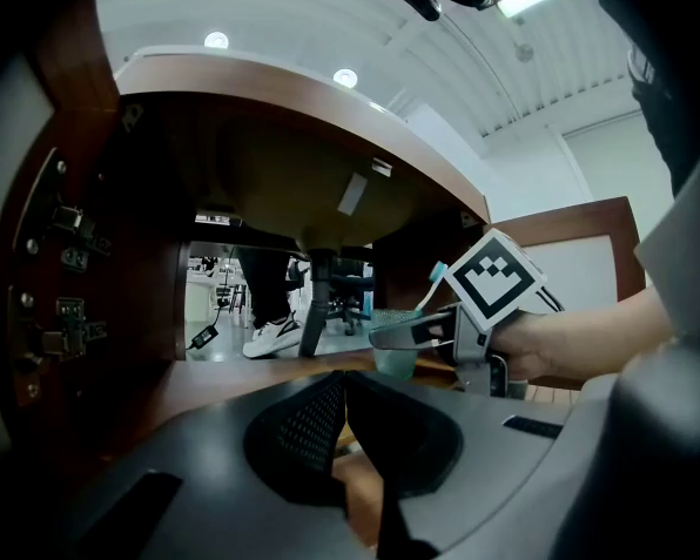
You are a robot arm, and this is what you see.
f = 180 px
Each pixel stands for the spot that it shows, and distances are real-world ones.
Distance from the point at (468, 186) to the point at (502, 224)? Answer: approx. 9.8 cm
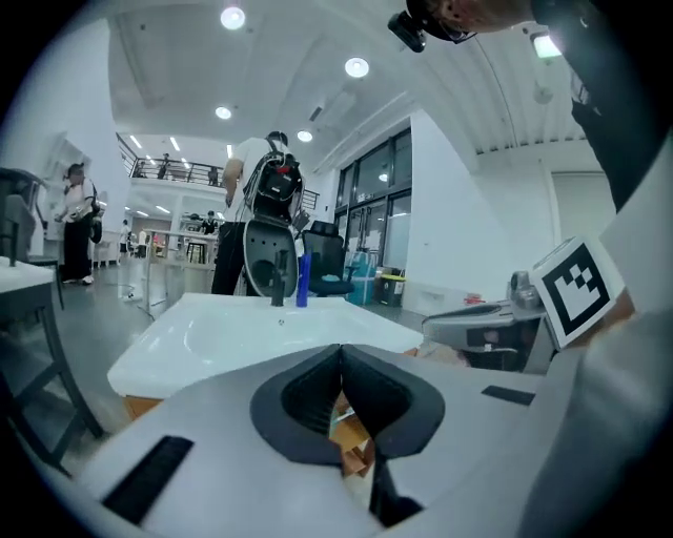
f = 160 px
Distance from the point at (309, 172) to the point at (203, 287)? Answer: approx. 632.0 cm
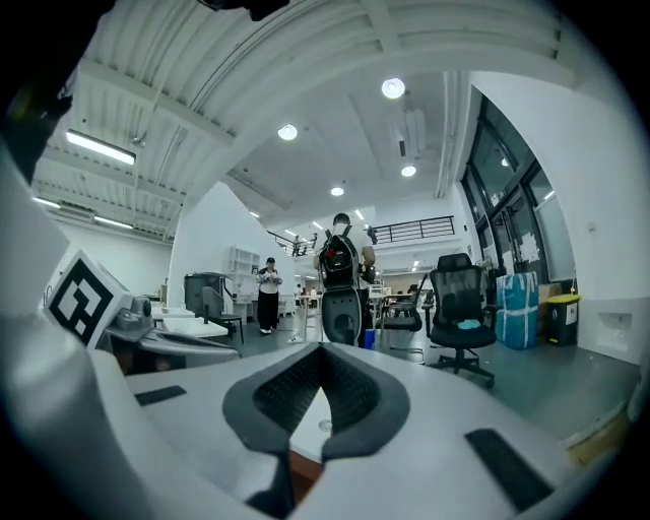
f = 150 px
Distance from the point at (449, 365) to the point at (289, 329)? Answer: approx. 287.7 cm
